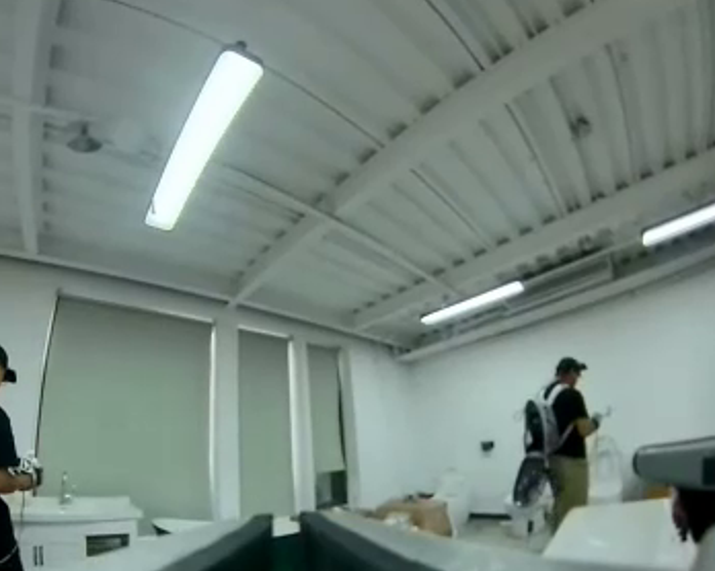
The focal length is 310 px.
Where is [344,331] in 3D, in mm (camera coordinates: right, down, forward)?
(-171, 624, 4257)

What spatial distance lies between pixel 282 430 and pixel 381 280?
195.0cm

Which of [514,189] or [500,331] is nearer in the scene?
[514,189]

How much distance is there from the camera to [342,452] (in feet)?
11.555

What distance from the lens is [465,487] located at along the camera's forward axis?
360.8 centimetres

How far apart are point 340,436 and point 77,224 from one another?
3.606 metres

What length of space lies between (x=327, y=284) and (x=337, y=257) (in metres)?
0.495

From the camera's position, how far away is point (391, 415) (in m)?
4.225

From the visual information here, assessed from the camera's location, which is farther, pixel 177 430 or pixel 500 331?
pixel 500 331

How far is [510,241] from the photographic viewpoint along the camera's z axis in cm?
306.0

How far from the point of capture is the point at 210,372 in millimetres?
2708

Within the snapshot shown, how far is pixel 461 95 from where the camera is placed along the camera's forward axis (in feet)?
5.406

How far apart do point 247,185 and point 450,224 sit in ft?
5.580

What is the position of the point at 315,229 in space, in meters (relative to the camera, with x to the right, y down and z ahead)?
(-0.289, -0.406, 2.246)

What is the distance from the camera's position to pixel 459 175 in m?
2.292

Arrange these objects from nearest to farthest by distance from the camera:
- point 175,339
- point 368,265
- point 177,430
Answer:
point 177,430 → point 175,339 → point 368,265

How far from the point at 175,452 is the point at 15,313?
6.044ft

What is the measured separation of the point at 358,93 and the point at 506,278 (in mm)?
2832

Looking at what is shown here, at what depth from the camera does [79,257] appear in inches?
75.09

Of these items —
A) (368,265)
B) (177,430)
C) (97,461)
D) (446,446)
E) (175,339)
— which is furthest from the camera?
(446,446)

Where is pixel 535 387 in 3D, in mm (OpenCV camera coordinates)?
(2325, 1177, 3776)

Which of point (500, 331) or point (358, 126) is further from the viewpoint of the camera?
point (500, 331)

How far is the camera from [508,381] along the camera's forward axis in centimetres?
401.8
